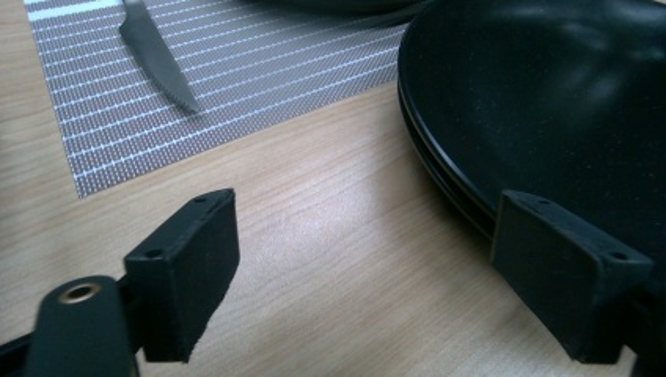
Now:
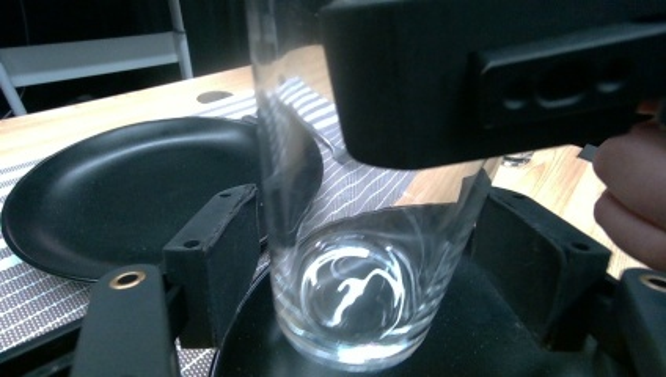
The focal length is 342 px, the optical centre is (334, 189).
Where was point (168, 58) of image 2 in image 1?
out of view
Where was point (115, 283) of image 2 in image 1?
on the gripper
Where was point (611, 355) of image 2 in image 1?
on the gripper
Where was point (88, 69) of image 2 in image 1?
out of view
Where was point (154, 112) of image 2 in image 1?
out of view
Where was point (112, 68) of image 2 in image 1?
out of view
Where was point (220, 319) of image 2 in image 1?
on the gripper
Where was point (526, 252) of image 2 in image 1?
on the gripper
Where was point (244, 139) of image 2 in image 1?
out of view
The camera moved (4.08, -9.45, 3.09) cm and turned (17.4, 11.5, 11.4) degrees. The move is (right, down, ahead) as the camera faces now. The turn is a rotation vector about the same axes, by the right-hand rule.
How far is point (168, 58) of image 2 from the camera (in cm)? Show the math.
Match in image 1: out of view, so can't triangulate
Estimated depth ~ 174.1 cm
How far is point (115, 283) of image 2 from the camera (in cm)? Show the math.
Match in image 1: it moves with the camera, so can't triangulate
Estimated depth ~ 8.8 cm
